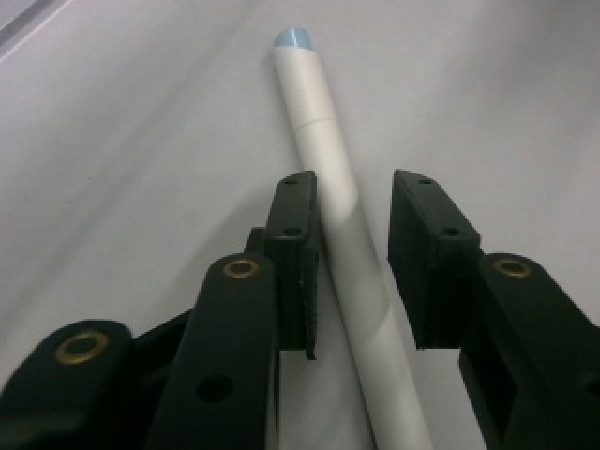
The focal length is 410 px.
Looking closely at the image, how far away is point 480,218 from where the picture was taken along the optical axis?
0.401ft

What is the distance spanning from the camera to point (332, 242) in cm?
9.8

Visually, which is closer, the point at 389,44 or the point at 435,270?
the point at 435,270

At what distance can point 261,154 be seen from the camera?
0.380 ft

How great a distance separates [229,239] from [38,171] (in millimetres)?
50

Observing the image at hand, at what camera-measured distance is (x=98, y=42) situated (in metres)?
0.12

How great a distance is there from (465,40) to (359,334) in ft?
0.34

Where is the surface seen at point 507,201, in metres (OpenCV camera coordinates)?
(0.066, -0.007, 0.124)

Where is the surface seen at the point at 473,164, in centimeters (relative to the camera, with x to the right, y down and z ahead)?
(5.5, -1.9, 12.5)

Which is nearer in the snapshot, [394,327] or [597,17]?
[394,327]

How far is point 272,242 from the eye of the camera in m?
0.07

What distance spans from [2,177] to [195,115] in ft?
0.16

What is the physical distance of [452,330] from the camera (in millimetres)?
78

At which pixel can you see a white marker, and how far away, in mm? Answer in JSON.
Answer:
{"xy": [332, 188], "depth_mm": 99}

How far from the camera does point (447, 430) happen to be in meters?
0.11

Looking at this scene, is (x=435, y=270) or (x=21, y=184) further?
(x=21, y=184)

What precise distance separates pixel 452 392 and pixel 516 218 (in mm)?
57

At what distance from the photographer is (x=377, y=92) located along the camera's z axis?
12.5 centimetres
